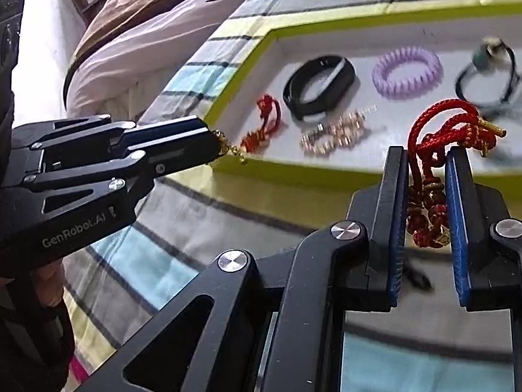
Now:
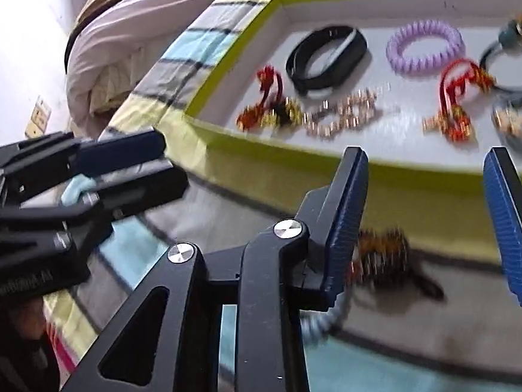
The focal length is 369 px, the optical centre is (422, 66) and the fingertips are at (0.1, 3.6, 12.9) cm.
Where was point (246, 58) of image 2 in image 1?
[245, 88]
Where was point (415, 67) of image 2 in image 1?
[399, 90]
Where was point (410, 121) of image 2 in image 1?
[396, 137]
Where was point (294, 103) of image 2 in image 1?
[291, 127]
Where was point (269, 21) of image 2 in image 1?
[265, 53]
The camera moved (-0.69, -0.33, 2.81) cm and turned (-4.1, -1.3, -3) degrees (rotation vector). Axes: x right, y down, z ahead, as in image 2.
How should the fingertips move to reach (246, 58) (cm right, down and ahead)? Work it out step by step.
Same point in image 1: (245, 88)
Lens distortion: too large to triangulate
Depth by eye: about 28.2 cm
Right of the camera: about -14.7 cm
Down from the camera: about -0.7 cm
Offset = (right, down, depth) - fingertips = (-14.7, -0.7, 28.2) - (0.1, 3.6, 12.9) = (-14.8, -4.3, 15.3) cm
Between the fingers? no
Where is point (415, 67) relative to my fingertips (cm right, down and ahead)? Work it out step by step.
Same point in image 1: (399, 90)
Lens distortion: small
Without the rotation = (399, 90) rotated by (4.1, 1.3, 3) degrees = (407, 63)
Parallax in x = 407 - 415 = -8 px, too small to triangulate
Depth by eye: about 24.2 cm
Right of the camera = (x - centre x) * depth / focal length = (415 - 422) * 24.2 / 369 = -0.5 cm
Down from the camera = (y - centre y) * depth / focal length = (67 - 66) * 24.2 / 369 = 0.1 cm
Offset = (right, down, depth) - fingertips = (-0.5, 0.1, 24.2) - (0.1, 3.6, 12.9) = (-0.6, -3.5, 11.3) cm
Between the fingers? no
